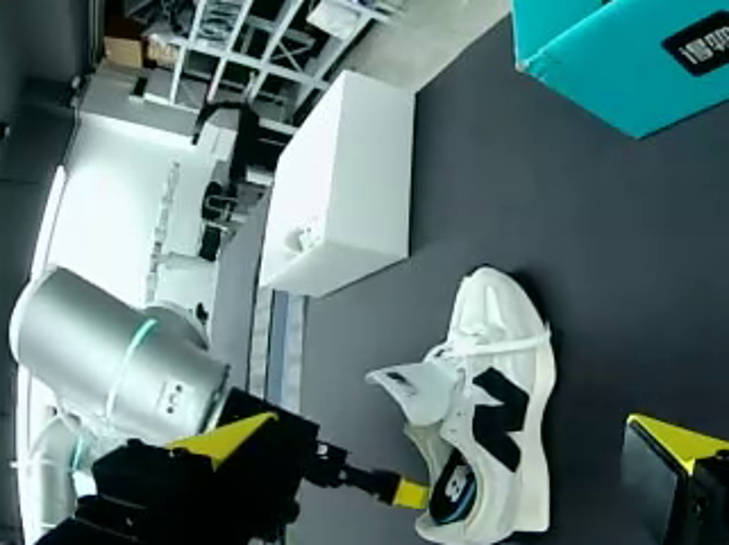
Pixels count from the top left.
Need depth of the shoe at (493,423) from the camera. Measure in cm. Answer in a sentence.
Along the camera's viewing axis, the shoe at (493,423) is 41cm out.
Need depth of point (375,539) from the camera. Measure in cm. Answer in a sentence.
Along the camera's viewing axis, point (375,539) is 70cm out.
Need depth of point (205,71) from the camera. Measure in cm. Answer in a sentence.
Along the camera's viewing axis, point (205,71) is 446cm out.
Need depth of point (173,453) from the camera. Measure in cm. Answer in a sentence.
Along the camera's viewing axis, point (173,453) is 8cm out.
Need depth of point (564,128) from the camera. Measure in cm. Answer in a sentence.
Along the camera's viewing axis, point (564,128) is 47cm out.
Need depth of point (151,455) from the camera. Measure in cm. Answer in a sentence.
Along the camera's viewing axis, point (151,455) is 8cm out.
